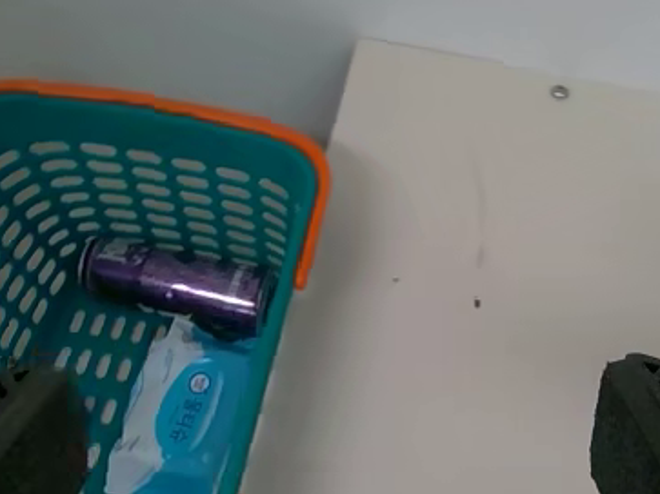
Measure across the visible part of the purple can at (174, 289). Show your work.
Actual size: about 5.5 cm
Opposite edges: (170, 313), (183, 251)
Size in pixels = sqrt((183 - 170)^2 + (313 - 251)^2) = 63 px
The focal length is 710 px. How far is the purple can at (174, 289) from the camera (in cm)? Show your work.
Depth = focal length * actual size / size in pixels = 710 * 5.5 / 63 = 62.0 cm
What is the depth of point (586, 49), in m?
0.560
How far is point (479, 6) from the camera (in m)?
0.543
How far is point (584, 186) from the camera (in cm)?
53.6
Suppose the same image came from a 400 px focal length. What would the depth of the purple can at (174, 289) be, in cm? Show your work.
Depth = focal length * actual size / size in pixels = 400 * 5.5 / 63 = 34.9 cm
